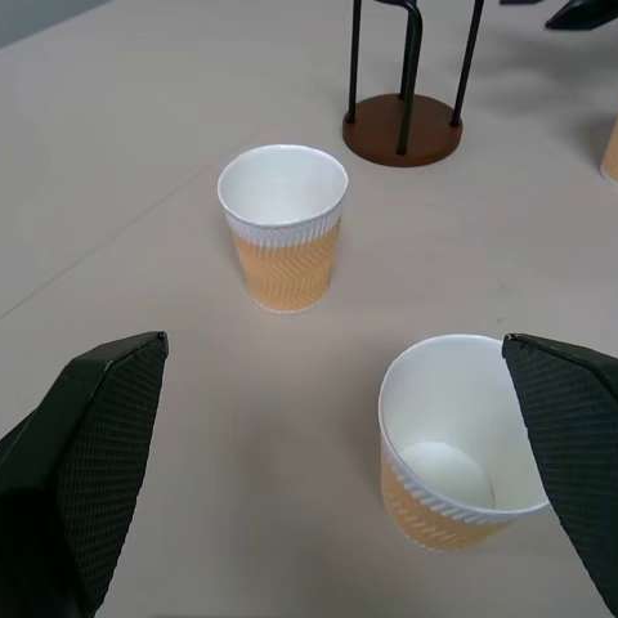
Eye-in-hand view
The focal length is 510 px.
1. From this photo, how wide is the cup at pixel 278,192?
6.2 centimetres
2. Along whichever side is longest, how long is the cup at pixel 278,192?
9.7 centimetres
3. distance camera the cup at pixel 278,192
30.8 centimetres
